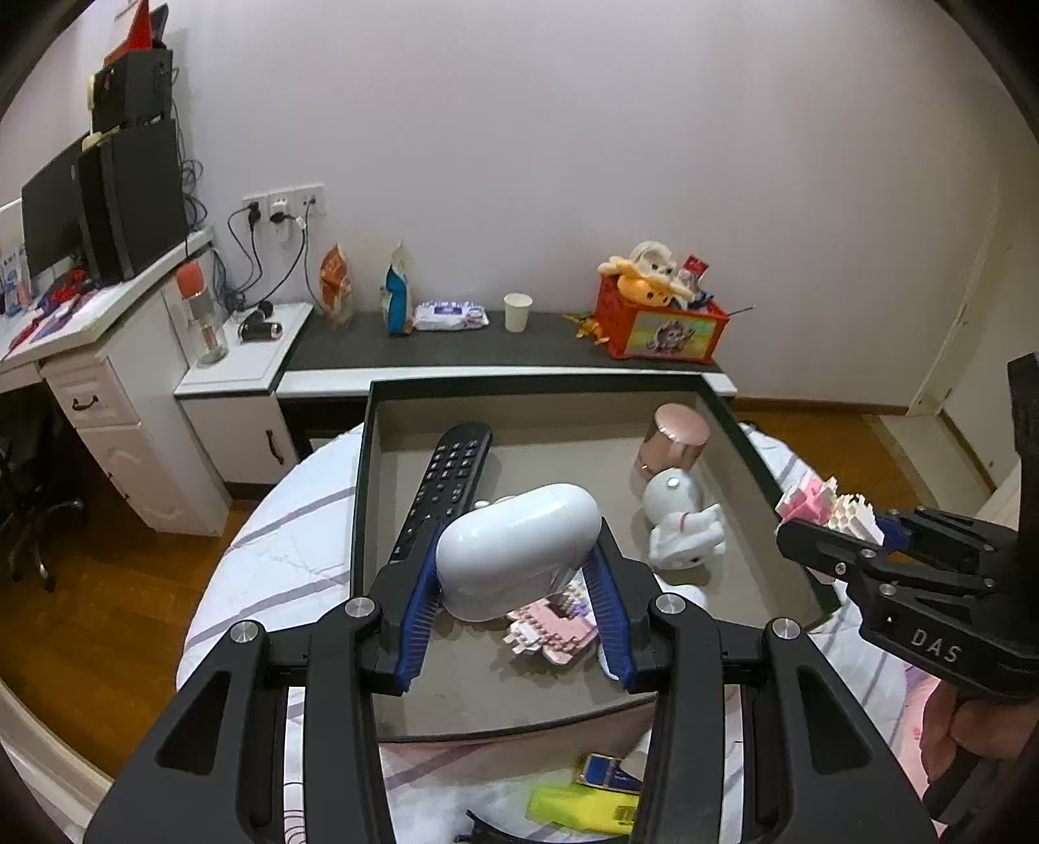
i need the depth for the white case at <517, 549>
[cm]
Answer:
It's roughly 9.4 cm from the lens.
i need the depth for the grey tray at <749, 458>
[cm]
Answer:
It's roughly 26.8 cm from the lens.
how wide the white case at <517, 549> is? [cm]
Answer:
Somewhere near 4.5 cm.
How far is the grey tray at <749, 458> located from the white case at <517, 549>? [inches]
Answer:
approx 9.9 in
